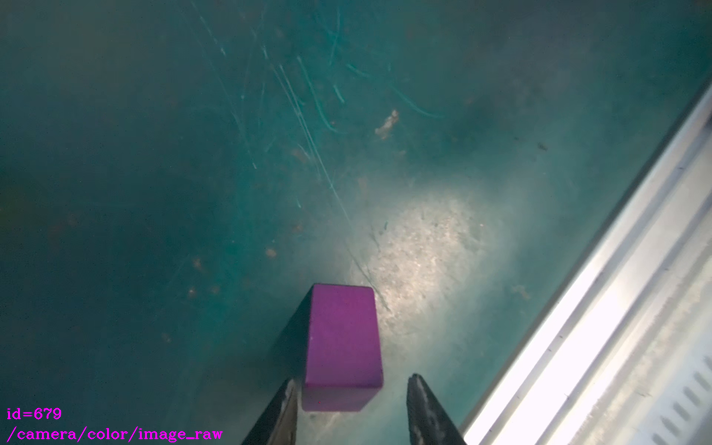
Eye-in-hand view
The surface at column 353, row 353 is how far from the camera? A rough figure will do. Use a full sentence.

The camera sees the surface at column 353, row 353 at a depth of 94mm.

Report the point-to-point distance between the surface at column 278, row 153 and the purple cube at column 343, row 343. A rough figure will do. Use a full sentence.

Between the surface at column 278, row 153 and the purple cube at column 343, row 343, the distance is 79mm.

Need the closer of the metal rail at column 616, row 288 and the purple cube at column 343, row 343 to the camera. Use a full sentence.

Of the metal rail at column 616, row 288 and the purple cube at column 343, row 343, the lower depth value goes to the purple cube.

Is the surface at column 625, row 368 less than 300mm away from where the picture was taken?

yes

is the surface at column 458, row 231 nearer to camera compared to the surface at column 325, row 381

no

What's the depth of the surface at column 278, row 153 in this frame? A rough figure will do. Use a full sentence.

The depth of the surface at column 278, row 153 is 109mm.

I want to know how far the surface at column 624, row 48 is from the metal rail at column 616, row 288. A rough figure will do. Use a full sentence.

distance from the surface at column 624, row 48 to the metal rail at column 616, row 288 is roughly 121mm

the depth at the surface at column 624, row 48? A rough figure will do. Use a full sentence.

The depth of the surface at column 624, row 48 is 133mm.

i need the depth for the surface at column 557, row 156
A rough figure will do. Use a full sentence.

From the lens, the surface at column 557, row 156 is about 130mm away.

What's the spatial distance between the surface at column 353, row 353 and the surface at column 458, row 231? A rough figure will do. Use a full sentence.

The real-world distance between the surface at column 353, row 353 and the surface at column 458, row 231 is approximately 75mm.

